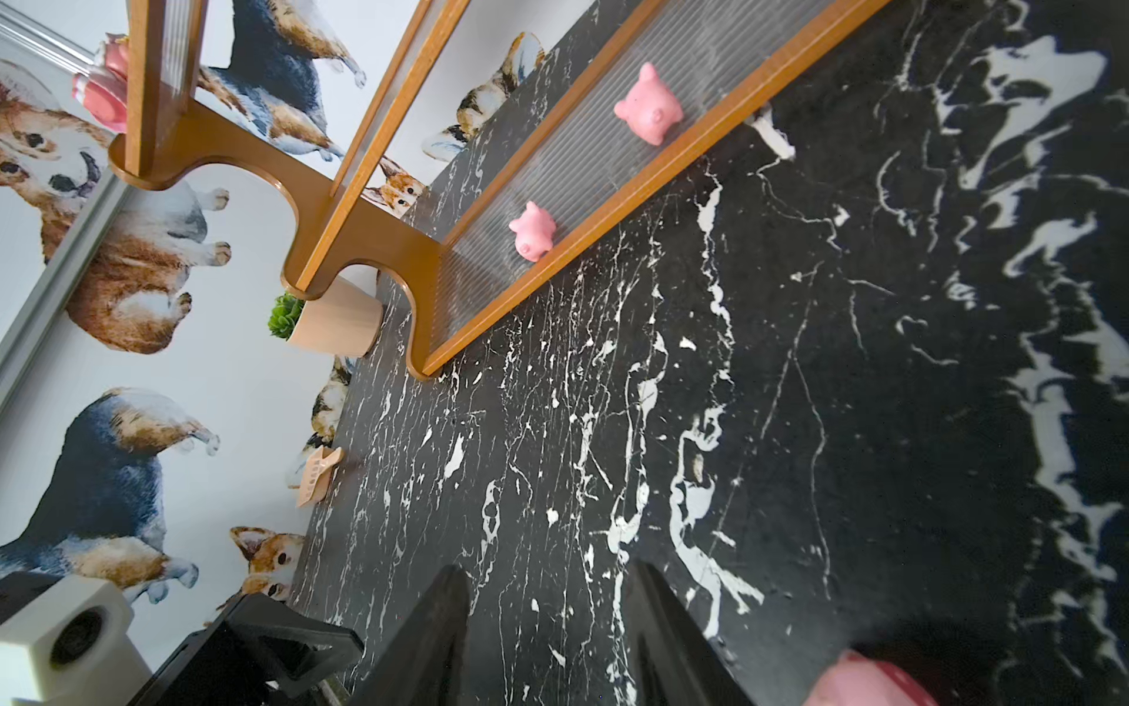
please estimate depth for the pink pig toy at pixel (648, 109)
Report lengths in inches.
9.6
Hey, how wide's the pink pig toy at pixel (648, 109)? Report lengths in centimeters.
3.6
